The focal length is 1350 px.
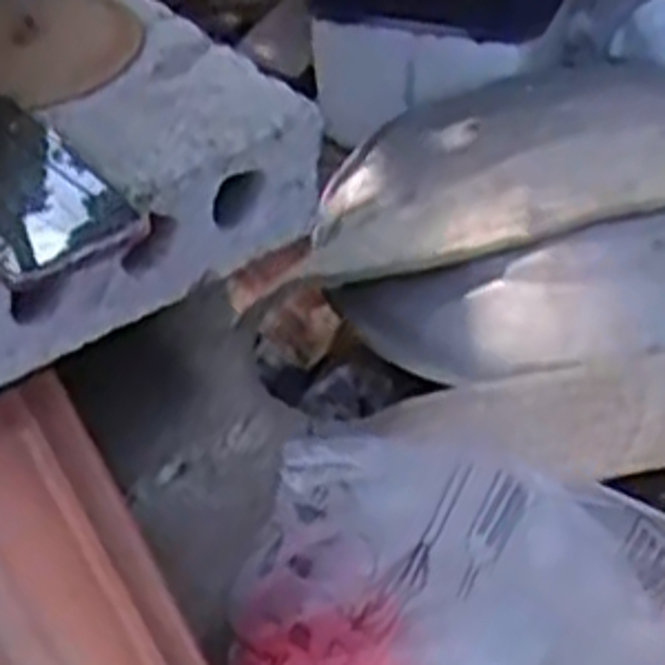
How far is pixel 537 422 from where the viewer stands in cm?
105.1

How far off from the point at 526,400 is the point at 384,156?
0.370 meters

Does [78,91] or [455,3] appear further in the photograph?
[455,3]

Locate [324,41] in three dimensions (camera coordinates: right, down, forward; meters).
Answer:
(-0.008, -0.320, 1.499)

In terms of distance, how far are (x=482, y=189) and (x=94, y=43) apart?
43.0 cm

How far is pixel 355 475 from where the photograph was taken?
0.851 m

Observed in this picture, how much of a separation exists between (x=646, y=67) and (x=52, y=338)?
89.9cm

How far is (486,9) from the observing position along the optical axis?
1392 millimetres

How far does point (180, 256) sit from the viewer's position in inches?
29.55

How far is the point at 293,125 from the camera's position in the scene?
2.502 ft

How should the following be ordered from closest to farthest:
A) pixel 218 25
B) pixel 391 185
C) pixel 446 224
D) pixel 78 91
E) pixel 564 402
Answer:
pixel 78 91 → pixel 564 402 → pixel 446 224 → pixel 391 185 → pixel 218 25

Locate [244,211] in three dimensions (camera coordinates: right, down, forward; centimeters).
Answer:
(-4.9, -6.8, 77.4)

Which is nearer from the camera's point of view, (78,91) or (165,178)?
(165,178)

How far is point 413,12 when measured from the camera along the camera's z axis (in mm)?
1430

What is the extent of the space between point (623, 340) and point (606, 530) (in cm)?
25.7

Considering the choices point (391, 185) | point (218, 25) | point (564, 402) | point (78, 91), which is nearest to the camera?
point (78, 91)

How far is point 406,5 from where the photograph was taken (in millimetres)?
1426

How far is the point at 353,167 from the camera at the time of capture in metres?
1.354

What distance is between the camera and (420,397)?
110.0 centimetres

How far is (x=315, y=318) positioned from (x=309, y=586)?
1.369ft

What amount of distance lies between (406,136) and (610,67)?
28.5 centimetres

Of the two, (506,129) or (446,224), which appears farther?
(506,129)

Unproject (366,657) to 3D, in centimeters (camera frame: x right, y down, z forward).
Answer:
(2.2, 21.2, 88.1)
